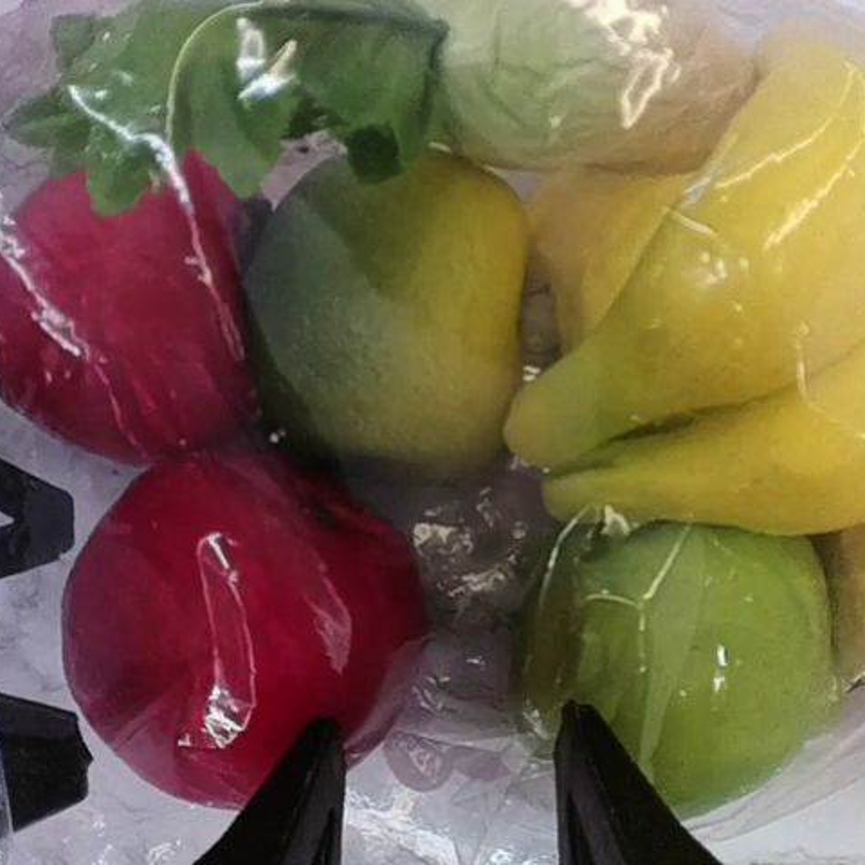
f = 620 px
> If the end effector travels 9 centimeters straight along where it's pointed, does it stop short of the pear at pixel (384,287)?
No
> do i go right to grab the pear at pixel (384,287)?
No
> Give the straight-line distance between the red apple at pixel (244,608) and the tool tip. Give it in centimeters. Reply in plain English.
The red apple at pixel (244,608) sits 4.0 centimeters from the gripper's fingertips.
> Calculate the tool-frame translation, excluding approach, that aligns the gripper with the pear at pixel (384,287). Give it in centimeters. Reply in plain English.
The sideways and vertical offset from the gripper's axis to the pear at pixel (384,287) is 1.1 centimeters to the left and 6.3 centimeters up.
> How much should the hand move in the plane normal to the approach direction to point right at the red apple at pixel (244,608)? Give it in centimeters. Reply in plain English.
The in-plane displacement from the gripper axis to the red apple at pixel (244,608) amounts to 3.1 centimeters to the left and 2.5 centimeters up.
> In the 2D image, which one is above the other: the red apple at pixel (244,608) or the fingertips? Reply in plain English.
In the 2D image, the red apple at pixel (244,608) is above the fingertips.
